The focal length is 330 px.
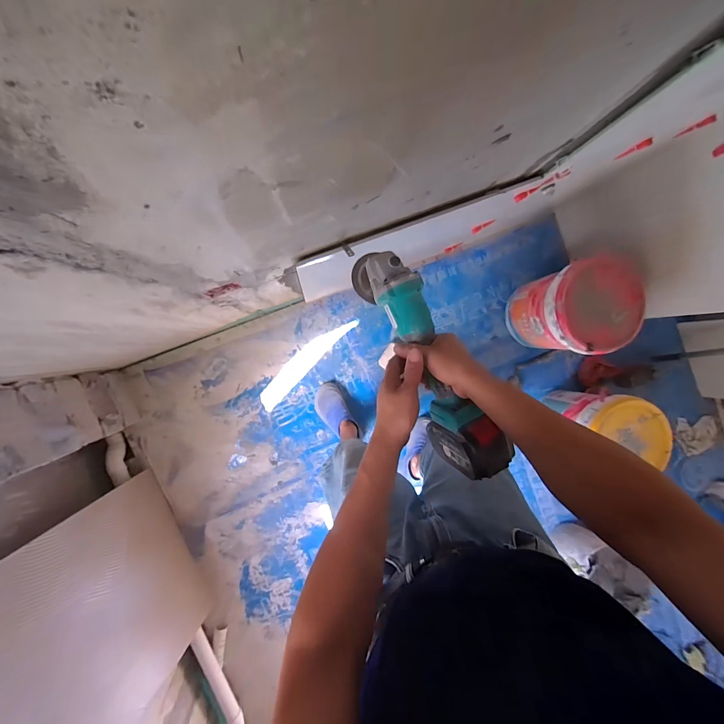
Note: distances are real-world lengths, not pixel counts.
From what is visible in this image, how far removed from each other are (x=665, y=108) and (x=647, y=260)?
426 millimetres

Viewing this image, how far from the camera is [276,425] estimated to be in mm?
1265

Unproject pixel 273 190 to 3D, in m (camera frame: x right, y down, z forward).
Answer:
(-0.105, -0.204, 0.388)

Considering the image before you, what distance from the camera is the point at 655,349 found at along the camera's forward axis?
1389 millimetres

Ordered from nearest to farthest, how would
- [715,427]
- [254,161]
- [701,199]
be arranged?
[254,161] → [701,199] → [715,427]

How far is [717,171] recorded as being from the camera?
80.9 cm

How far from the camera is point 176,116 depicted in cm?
23.6

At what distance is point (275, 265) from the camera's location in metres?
0.684

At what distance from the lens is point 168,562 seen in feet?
3.661

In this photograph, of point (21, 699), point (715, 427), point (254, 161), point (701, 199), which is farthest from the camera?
point (715, 427)

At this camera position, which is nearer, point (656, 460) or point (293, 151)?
point (293, 151)

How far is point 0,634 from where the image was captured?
0.701 metres

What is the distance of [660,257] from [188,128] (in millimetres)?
1358

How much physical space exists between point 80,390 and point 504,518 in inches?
45.84

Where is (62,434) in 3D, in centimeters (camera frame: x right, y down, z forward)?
(-78.8, 19.1, 86.0)

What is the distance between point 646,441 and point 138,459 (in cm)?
180.5

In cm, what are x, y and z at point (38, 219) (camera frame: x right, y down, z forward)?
(-28.5, -12.5, 28.7)

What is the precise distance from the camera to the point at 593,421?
1097mm

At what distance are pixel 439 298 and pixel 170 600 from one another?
1445mm

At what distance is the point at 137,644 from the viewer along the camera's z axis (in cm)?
94.2

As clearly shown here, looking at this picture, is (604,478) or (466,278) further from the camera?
(466,278)

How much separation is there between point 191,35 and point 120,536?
1.258m

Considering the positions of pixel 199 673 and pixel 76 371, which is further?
pixel 199 673
